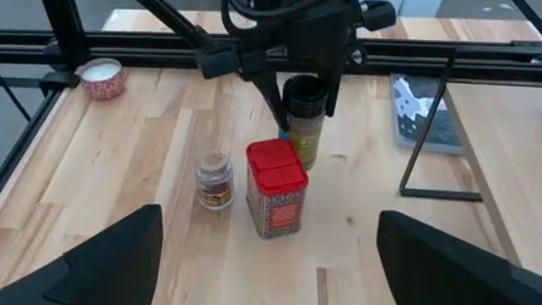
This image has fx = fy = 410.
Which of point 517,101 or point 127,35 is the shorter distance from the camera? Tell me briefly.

Point 517,101, I think.

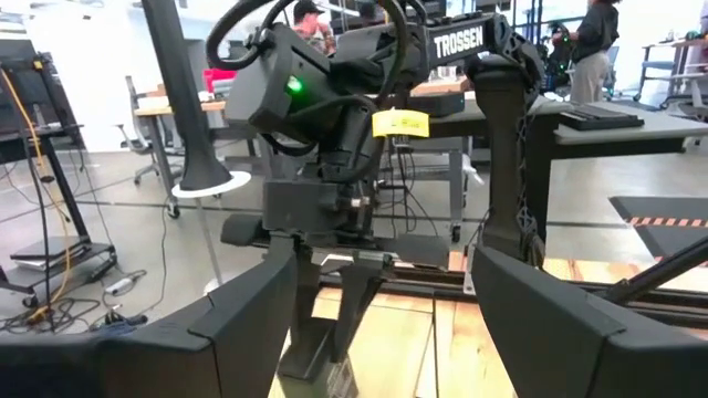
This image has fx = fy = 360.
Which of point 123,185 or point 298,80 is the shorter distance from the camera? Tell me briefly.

Point 298,80, I think.

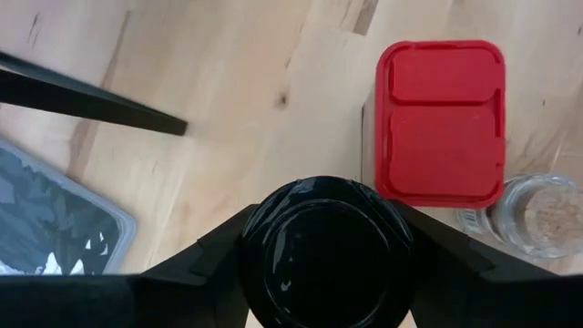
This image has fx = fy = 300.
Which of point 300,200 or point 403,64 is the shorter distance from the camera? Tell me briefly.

Point 300,200, I think.

